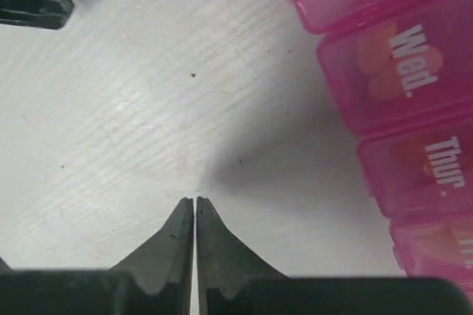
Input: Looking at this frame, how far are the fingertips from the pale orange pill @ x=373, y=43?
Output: 9 centimetres.
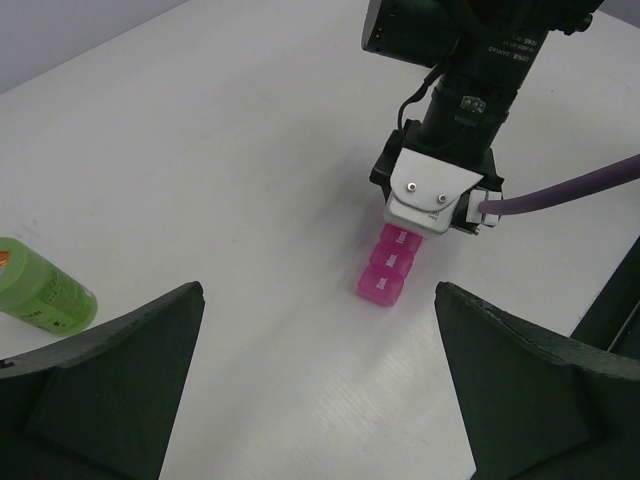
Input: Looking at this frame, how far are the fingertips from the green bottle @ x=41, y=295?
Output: 27 centimetres.
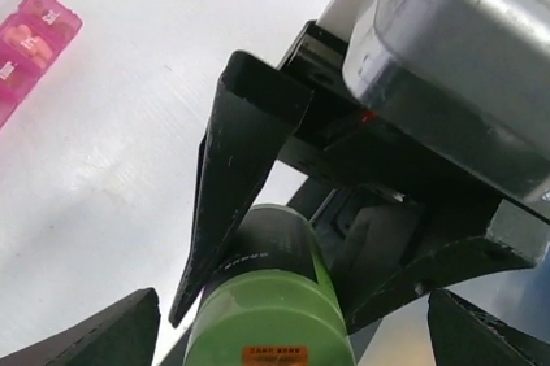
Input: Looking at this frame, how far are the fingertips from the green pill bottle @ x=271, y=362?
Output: 2 centimetres.
